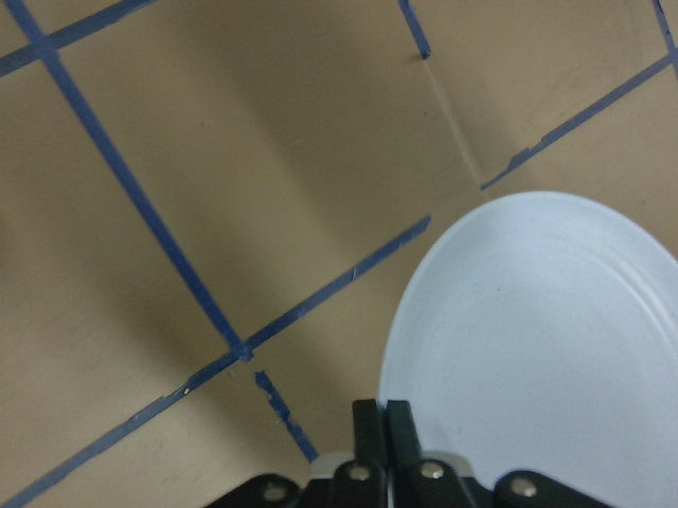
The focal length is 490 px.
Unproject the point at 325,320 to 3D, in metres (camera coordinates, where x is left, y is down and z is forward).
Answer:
(0.013, 0.051, 0.391)

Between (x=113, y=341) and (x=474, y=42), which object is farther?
(x=474, y=42)

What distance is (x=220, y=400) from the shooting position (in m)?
0.372

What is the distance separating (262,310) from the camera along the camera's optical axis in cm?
37.4

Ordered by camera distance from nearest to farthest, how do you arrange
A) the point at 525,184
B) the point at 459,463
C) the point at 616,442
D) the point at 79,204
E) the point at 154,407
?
the point at 459,463 → the point at 616,442 → the point at 79,204 → the point at 154,407 → the point at 525,184

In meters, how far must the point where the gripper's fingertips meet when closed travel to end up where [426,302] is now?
0.052

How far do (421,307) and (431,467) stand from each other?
0.078 m

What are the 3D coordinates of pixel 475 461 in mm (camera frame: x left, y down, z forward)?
(-52, 81, 192)

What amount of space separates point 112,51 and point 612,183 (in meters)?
0.437

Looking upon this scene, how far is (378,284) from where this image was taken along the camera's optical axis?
1.319 feet

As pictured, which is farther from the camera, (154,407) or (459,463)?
(154,407)

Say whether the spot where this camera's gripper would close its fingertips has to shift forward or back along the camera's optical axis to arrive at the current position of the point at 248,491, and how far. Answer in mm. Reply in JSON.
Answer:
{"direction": "back", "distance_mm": 55}

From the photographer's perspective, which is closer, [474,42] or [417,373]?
[417,373]

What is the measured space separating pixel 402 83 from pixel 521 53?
11.6cm

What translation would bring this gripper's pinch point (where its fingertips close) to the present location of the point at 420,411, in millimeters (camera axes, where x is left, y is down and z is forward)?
(-17, 1, 25)

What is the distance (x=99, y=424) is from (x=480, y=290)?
292mm

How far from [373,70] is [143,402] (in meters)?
0.301

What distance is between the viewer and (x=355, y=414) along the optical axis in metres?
0.147

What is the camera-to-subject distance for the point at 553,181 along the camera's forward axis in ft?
1.453

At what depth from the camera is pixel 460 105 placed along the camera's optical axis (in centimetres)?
40.4

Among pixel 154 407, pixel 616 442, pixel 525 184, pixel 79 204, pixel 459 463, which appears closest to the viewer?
pixel 459 463

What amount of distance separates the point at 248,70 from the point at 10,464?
0.317 meters

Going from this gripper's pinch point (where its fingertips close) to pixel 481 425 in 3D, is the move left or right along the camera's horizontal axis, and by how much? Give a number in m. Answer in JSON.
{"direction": "right", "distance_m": 0.042}

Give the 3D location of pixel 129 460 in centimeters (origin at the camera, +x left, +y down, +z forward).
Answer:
(15.4, 14.9, 35.5)

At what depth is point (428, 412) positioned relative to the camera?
0.614 ft

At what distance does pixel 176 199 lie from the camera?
0.345m

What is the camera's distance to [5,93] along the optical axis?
12.04 inches
